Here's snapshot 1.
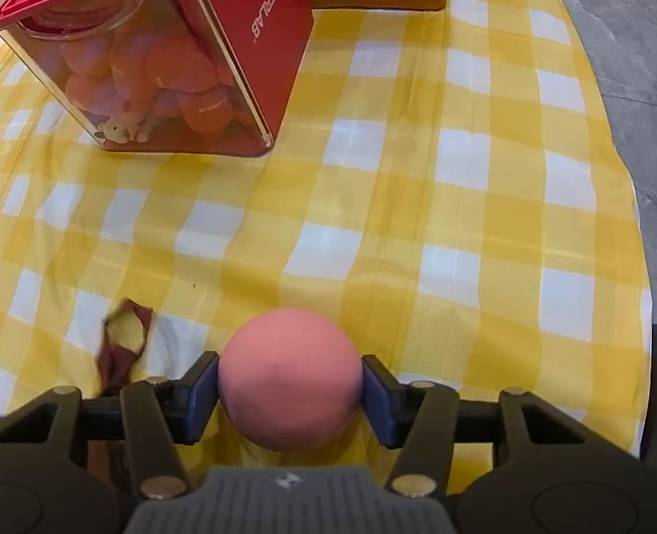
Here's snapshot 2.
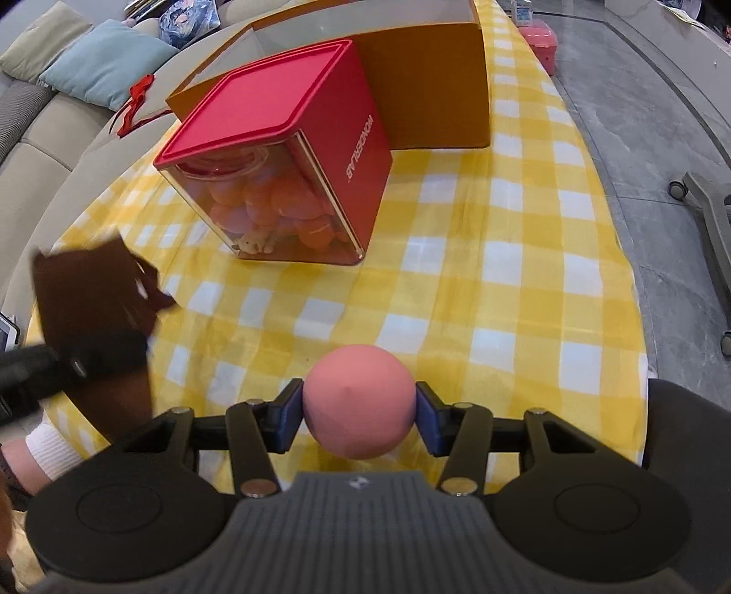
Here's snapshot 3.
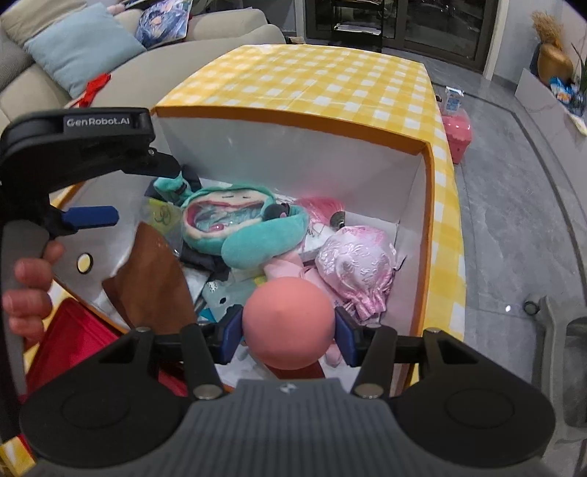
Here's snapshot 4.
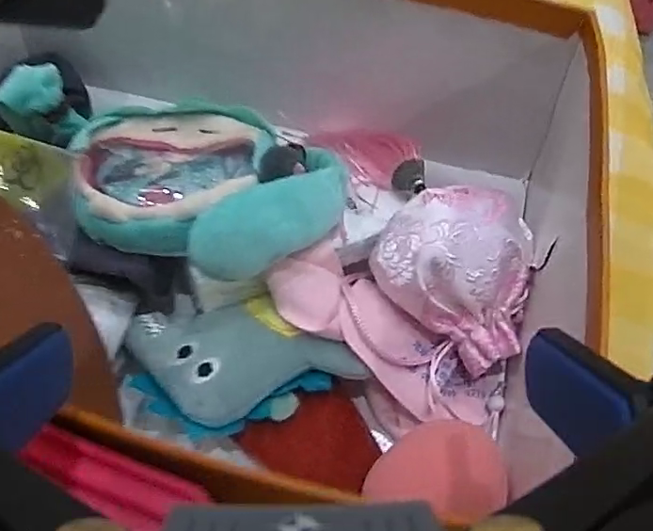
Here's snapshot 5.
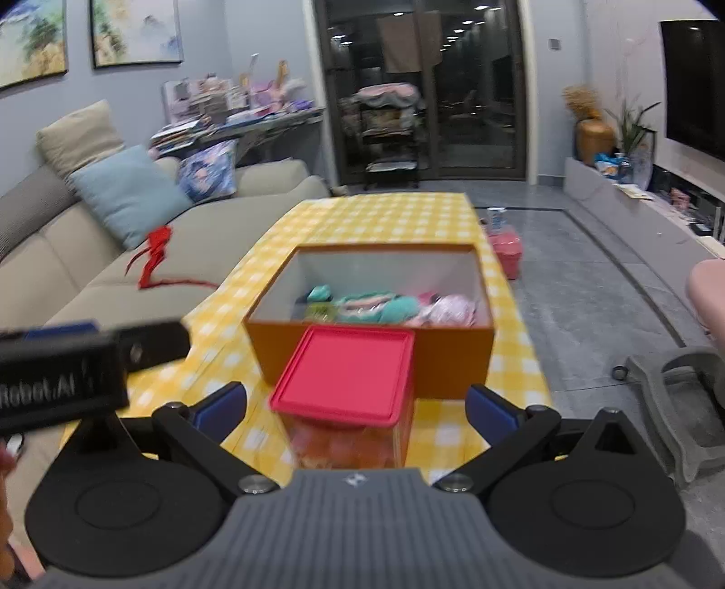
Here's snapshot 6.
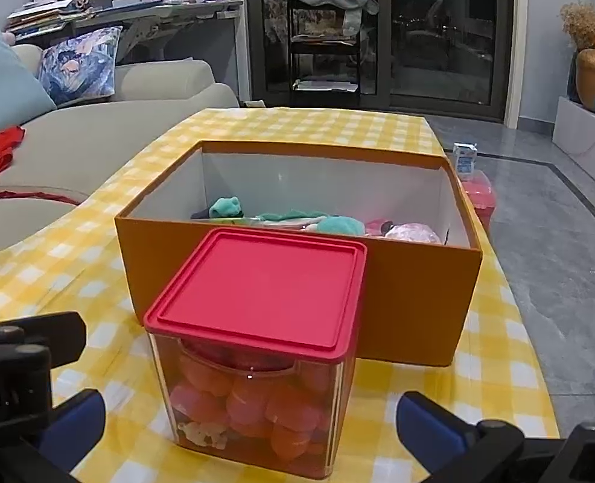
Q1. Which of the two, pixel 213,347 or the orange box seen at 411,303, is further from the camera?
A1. orange box seen at 411,303

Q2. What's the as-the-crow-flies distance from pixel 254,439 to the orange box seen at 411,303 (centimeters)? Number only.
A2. 15.0

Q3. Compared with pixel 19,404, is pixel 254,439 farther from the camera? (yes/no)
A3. yes

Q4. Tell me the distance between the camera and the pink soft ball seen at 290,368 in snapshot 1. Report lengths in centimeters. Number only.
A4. 12.3

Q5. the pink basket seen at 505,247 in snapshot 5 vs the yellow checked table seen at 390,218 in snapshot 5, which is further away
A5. pink basket

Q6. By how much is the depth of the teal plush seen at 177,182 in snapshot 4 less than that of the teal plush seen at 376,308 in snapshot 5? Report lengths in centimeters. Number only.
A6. 17.9

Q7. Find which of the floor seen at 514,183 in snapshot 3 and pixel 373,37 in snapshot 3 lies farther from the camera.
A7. pixel 373,37 in snapshot 3

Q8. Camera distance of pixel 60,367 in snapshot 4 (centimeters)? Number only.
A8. 13.3

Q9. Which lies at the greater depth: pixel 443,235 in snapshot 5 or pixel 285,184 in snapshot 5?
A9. pixel 285,184 in snapshot 5

